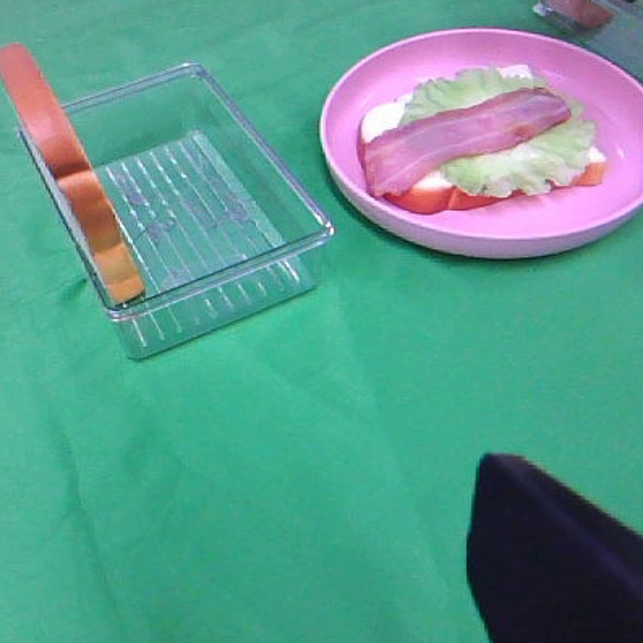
how much to nudge the hand left or right for the bread slice at <63, 170>
I need it in metres. Round it.
0.07 to the left
Can you see if the plate at <638, 196> is left of the fingertips? True or false?
False
Determine if the end effector, advanced 0.2 m along its pointing direction, would still be short of the plate at <638, 196>. True or false?
True
How far ahead of the fingertips, along the gripper's axis, is the bread slice at <63, 170>? I need it in metres. Round it. Number only.
0.29
